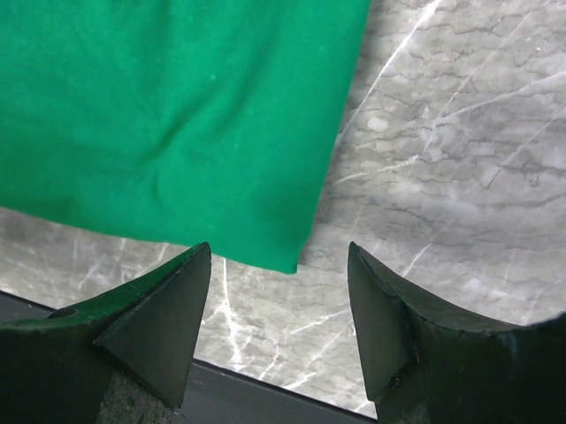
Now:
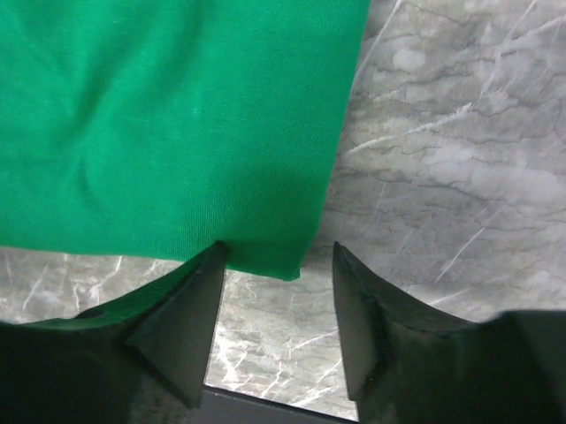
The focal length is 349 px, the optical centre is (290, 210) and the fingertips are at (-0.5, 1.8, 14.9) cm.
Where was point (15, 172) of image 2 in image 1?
[108, 177]
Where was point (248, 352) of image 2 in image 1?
[253, 335]
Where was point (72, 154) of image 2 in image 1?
[149, 168]
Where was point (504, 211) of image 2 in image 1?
[444, 231]
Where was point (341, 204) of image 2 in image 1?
[330, 218]
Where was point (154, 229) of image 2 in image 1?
[194, 224]
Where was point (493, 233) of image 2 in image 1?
[437, 247]
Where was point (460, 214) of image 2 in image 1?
[413, 231]
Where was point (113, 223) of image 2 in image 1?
[168, 217]
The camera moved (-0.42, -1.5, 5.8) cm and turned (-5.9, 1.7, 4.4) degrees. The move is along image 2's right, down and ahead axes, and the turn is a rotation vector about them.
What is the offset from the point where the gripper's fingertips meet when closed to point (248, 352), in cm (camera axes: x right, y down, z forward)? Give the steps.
In image 1: (253, 335)
Lens distortion: small
With the camera's turn undone = (253, 335) rotated by (5.9, -1.7, -4.4) degrees = (252, 299)
Shift in y = 299 - 352 = -53 px
Pixels from centre = 299 - 210 = 89 px
Depth = (focal length * move down - pixels from centre * move ahead) / shift = (349 * (-1.5) - 89 * 5.8) / (-53) = (-523.5 - 516.2) / (-53) = -1039.7 / (-53) = 19.6 cm
Right of the camera = (x - centre x) * depth / focal length = (248 - 290) * 19.6 / 349 = -2.4 cm
Down from the camera = (y - centre y) * depth / focal length = (352 - 210) * 19.6 / 349 = 8.0 cm
Offset = (right, down, depth) - fingertips = (-2.4, 8.0, 19.6) - (-0.5, 1.8, 14.9) = (-1.9, 6.2, 4.7) cm
Is that point where the fingertips would close? no
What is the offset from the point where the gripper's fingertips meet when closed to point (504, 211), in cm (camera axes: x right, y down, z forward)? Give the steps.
In image 1: (444, 231)
Lens distortion: small
With the camera's turn undone = (444, 231) rotated by (5.9, -1.7, -4.4) degrees = (432, 184)
Shift in x = 432 - 504 = -72 px
Pixels from centre = 432 - 290 = 142 px
Depth = (focal length * move right - pixels from centre * move ahead) / shift = (349 * (-0.42) - 142 * 5.8) / (-72) = (-146.58 - 823.6) / (-72) = -970.18 / (-72) = 13.5 cm
Right of the camera = (x - centre x) * depth / focal length = (504 - 290) * 13.5 / 349 = 8.3 cm
Down from the camera = (y - centre y) * depth / focal length = (211 - 210) * 13.5 / 349 = 0.0 cm
Offset = (right, down, depth) - fingertips = (8.3, 0.0, 13.5) - (-0.5, 1.8, 14.9) = (8.8, -1.8, -1.4) cm
Is that point where the fingertips would close? no
